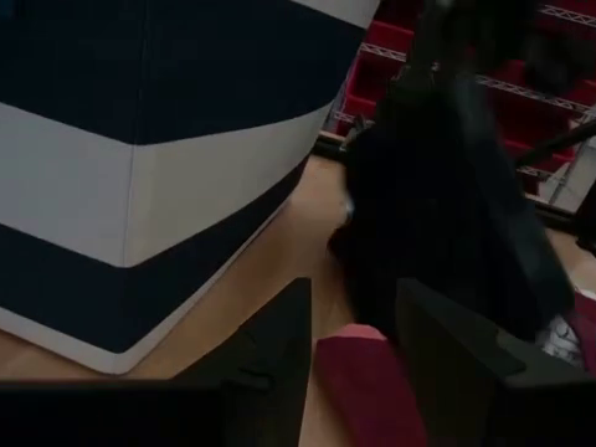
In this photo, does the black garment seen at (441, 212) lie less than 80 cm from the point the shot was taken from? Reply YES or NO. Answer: YES
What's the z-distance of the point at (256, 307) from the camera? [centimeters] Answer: roughly 33.4 cm
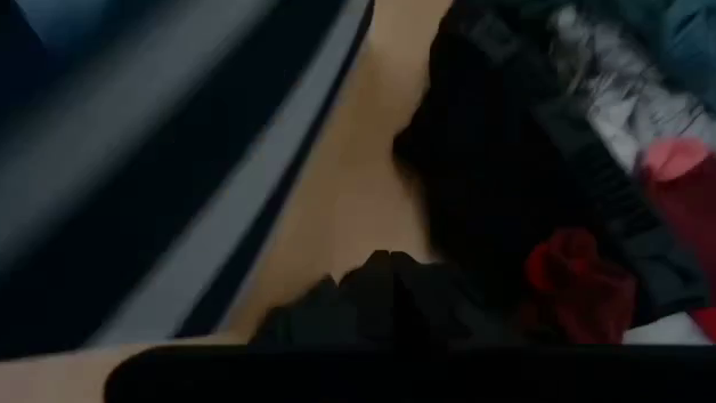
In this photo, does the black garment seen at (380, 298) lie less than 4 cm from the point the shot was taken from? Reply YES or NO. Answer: NO
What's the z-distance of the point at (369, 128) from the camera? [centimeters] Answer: roughly 36.7 cm
